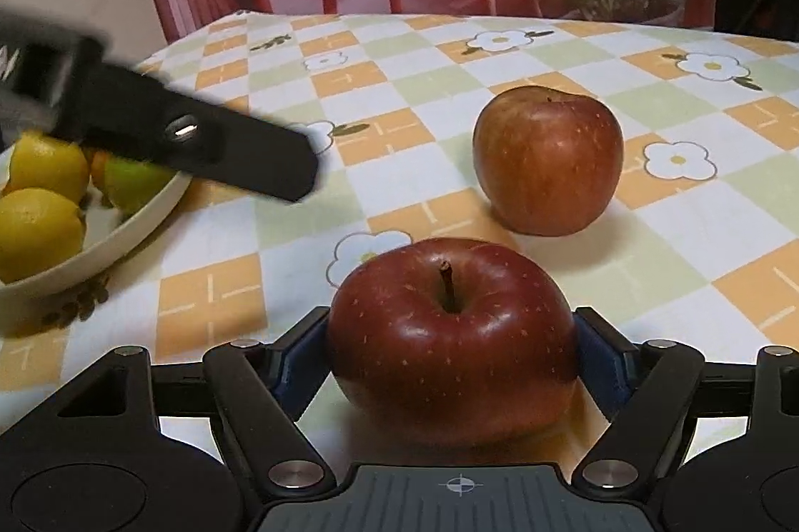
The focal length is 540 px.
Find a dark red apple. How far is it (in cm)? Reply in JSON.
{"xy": [452, 340], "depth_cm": 10.9}
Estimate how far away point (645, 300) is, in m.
0.19
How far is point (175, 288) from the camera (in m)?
0.23
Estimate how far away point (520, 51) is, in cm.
41.7
